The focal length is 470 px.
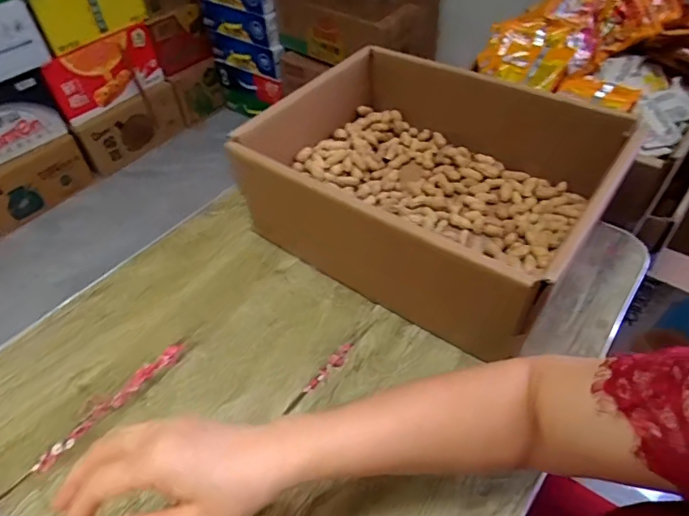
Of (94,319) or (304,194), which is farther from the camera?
(94,319)

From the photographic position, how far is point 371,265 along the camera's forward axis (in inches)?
20.05

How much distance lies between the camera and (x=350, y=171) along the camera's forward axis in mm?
650

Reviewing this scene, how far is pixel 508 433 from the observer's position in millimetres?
328

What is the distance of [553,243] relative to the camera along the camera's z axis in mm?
542

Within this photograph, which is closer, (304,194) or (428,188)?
(304,194)

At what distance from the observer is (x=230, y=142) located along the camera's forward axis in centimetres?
54.0

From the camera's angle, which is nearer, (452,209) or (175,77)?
(452,209)

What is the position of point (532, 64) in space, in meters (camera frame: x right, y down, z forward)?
(0.257, -0.264, 0.637)

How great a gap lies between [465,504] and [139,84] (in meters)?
1.960

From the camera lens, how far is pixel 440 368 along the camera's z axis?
492mm

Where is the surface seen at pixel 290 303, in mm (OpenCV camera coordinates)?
(-65, 55, 563)

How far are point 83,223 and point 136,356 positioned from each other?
146.7 centimetres

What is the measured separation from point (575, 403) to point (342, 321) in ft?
0.945

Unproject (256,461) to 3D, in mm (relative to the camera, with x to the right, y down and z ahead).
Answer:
(-57, 132, 301)

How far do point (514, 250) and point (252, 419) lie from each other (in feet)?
1.134

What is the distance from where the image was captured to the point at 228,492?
0.286 meters

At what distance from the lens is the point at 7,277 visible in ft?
5.017

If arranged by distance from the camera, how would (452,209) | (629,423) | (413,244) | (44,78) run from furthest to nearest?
1. (44,78)
2. (452,209)
3. (413,244)
4. (629,423)

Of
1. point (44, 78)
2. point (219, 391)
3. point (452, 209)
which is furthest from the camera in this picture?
point (44, 78)

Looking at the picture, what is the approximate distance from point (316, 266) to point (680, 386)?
0.409m

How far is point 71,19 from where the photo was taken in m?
1.558

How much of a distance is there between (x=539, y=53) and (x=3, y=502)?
791 mm
